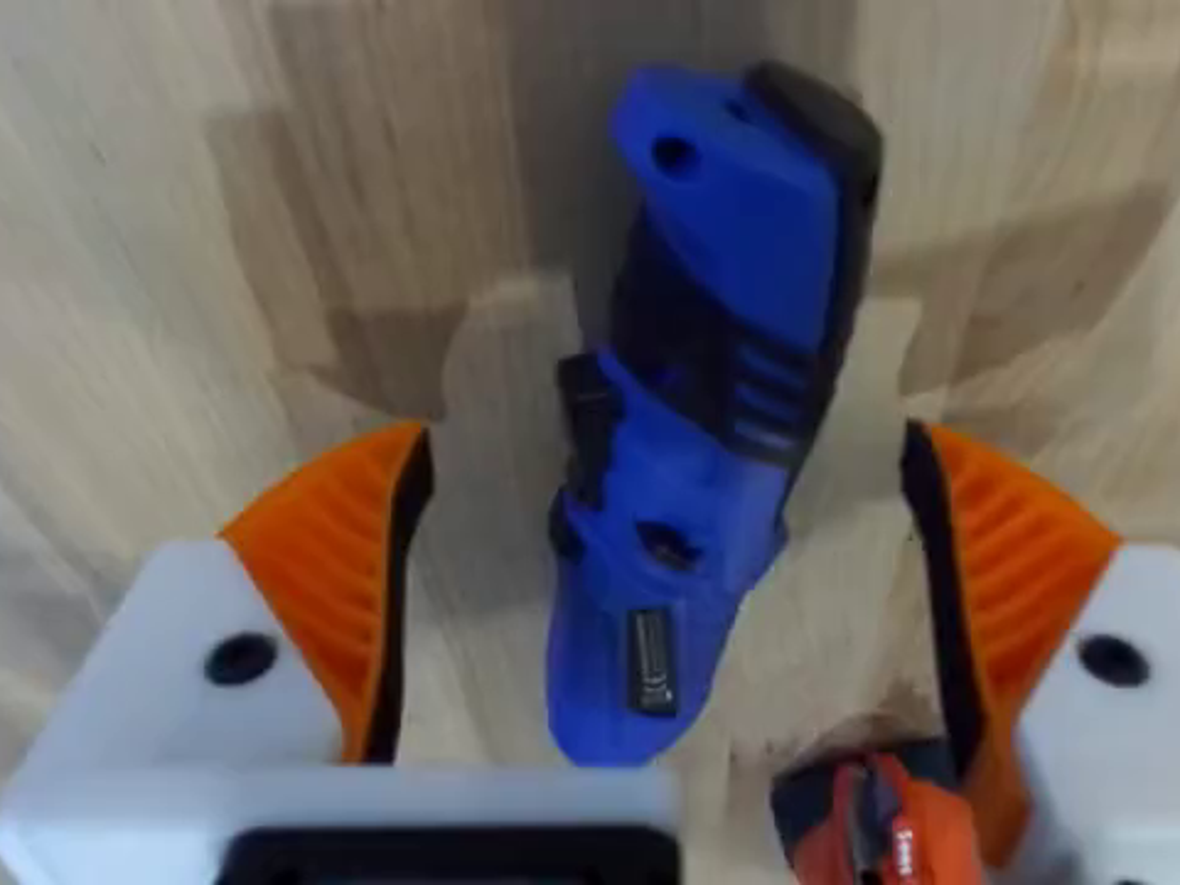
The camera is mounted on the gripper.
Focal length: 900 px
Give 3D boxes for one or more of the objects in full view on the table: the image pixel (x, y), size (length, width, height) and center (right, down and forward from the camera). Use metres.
- blue cordless power tool: [738, 288]; [0.169, 0.046, 0.046]; [0.016, 0.006, 0.190] m

